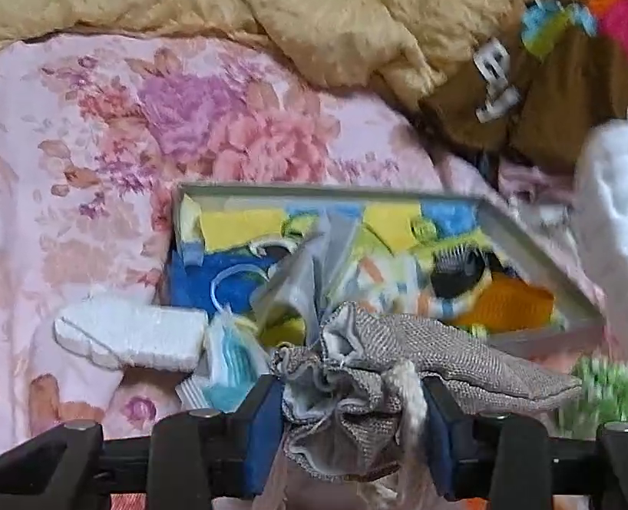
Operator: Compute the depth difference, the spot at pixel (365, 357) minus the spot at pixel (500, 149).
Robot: Approx. -22.0 inches.
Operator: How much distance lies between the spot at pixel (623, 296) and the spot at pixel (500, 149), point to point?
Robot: Approx. 19.7 inches.
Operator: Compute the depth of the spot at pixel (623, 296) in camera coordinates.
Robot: Approx. 9.5 inches.
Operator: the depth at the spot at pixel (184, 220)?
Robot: Approx. 20.9 inches.
